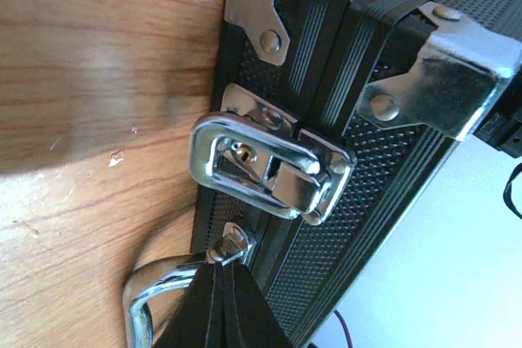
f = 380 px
closest to cam between the metal latch at (292,177) and the metal corner bracket at (466,64)? -> metal corner bracket
